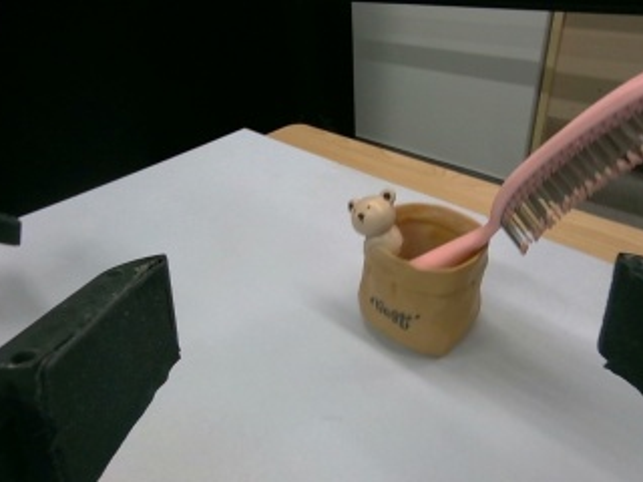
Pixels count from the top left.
From this vantage point, how far off is the cup seen at <420, 284>?
The camera is 25.1 centimetres from the cup seen at <420, 284>.
Need depth of the spot at pixel <601, 175> from the camera.
I'd say 18.3 centimetres.
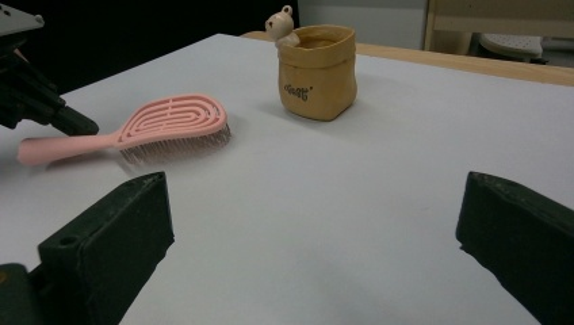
From this vantage point, how far off is the hairbrush seen at <172, 122>?
The camera is 29.8 centimetres from the hairbrush seen at <172, 122>.
Need depth of the pot seen at <318, 71> from the camera.
I'd say 27.3 centimetres.
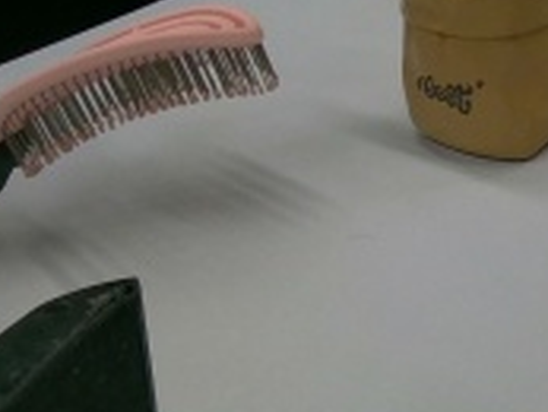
From this vantage point, how far off is the hairbrush seen at <134, 74>?
The camera is 29.7 centimetres from the hairbrush seen at <134, 74>.
Need depth of the spot at pixel <324, 141> from the camera.
I'd say 36.0 centimetres.
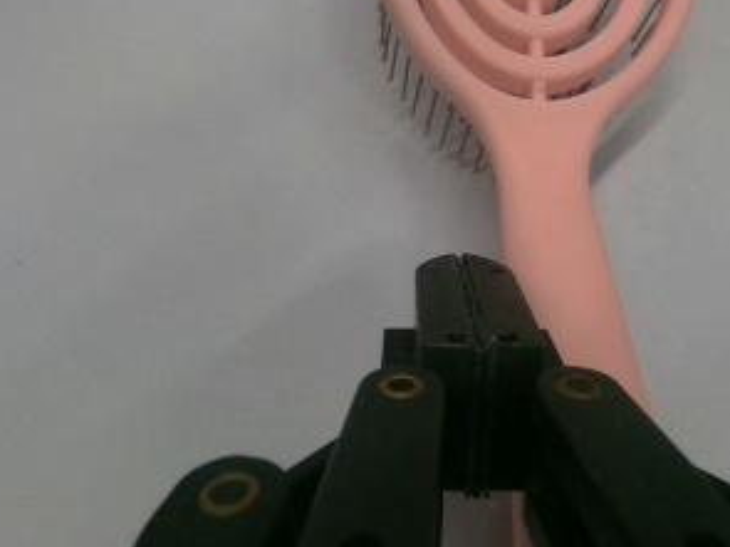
From this vantage point, how far off is the spot at pixel <661, 219>?
The camera is 13.0 centimetres from the spot at pixel <661, 219>.
Need depth of the hairbrush seen at <553, 147> from the camera.
I'd say 9.4 centimetres.
